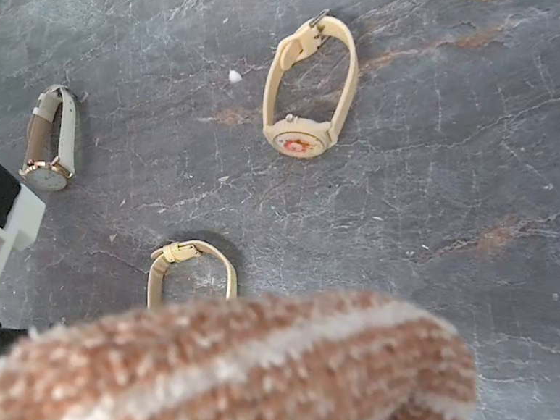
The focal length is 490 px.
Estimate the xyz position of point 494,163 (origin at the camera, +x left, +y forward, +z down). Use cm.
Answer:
(-10.4, 27.7, -1.9)

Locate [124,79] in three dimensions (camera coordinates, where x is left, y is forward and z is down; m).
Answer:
(0.117, 0.362, -0.090)

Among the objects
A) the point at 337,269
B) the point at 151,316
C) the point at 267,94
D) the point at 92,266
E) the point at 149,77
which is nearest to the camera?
the point at 151,316

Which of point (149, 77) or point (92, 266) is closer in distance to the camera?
point (92, 266)

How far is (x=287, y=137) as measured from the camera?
28.6 centimetres

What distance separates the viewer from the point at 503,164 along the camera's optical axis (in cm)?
27.6

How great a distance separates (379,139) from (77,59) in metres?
0.244

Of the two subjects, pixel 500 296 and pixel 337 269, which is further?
pixel 337 269

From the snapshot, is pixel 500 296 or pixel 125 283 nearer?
pixel 500 296

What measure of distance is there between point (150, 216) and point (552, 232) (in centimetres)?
22.5

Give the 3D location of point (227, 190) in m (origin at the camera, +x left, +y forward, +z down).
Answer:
(0.036, 0.316, -0.011)

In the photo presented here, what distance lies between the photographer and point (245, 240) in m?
0.303

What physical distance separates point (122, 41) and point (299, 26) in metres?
0.137

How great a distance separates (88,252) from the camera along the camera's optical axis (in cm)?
33.3

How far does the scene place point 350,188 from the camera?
0.967 feet

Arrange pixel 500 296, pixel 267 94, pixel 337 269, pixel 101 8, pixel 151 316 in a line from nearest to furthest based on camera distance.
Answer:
pixel 151 316 < pixel 500 296 < pixel 337 269 < pixel 267 94 < pixel 101 8

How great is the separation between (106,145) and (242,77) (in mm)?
109

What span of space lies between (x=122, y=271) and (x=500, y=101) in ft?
0.783

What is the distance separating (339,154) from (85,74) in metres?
0.212

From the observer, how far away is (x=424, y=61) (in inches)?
11.93

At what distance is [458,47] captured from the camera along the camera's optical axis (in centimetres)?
29.9

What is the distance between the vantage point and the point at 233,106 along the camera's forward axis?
0.330 meters

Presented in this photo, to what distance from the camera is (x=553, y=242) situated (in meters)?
0.260
